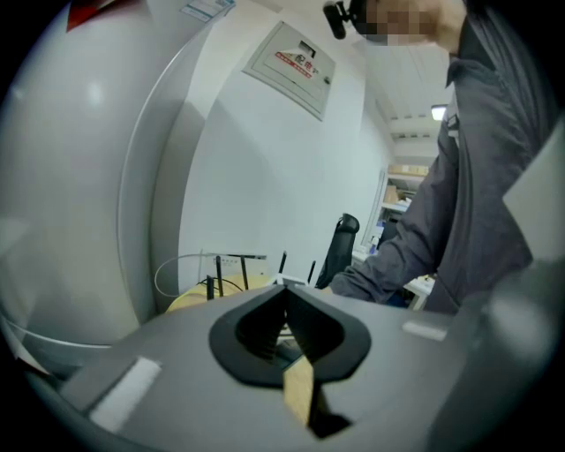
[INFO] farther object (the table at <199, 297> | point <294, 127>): Point <294, 127>
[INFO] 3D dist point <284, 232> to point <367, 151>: 135cm
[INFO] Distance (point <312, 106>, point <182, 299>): 99cm
